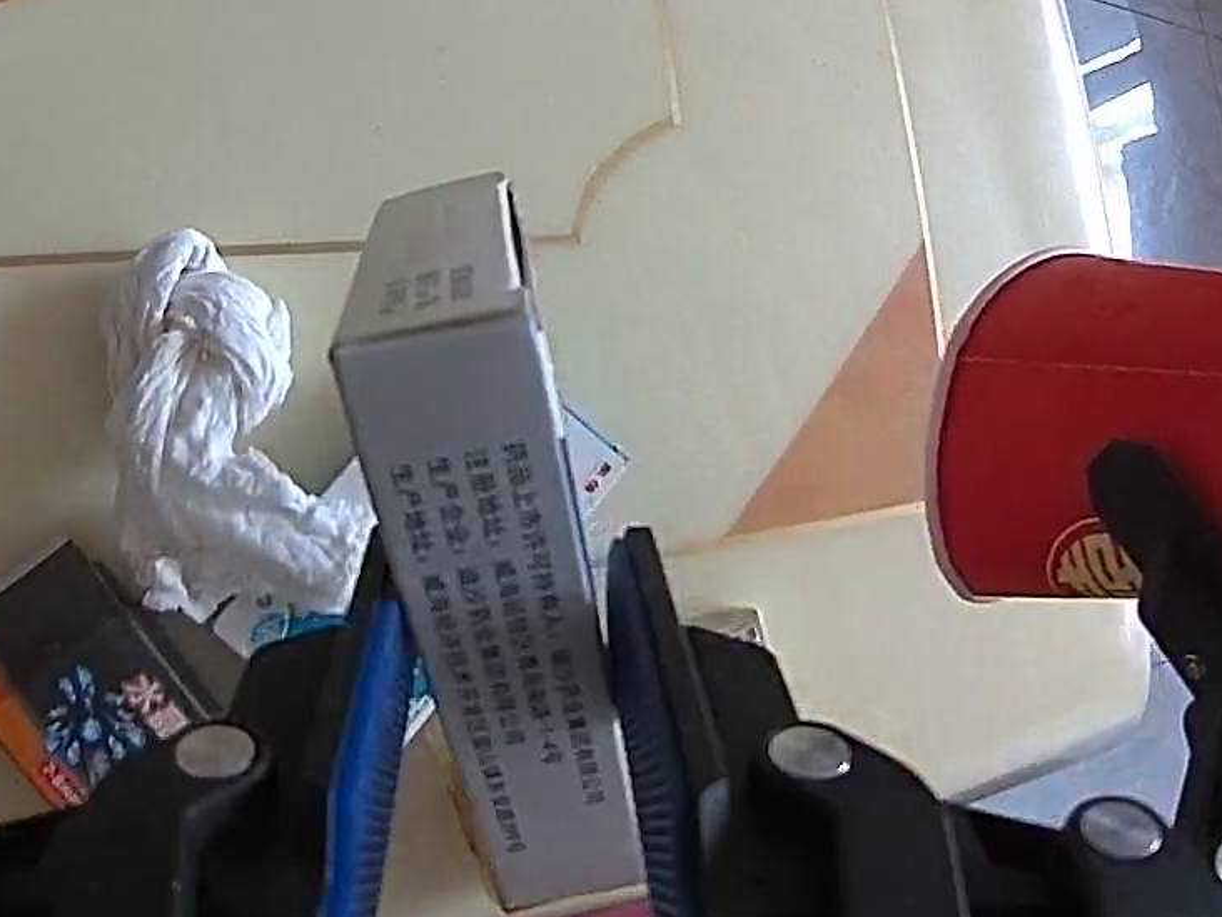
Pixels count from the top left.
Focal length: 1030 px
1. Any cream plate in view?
No
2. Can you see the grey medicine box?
Yes
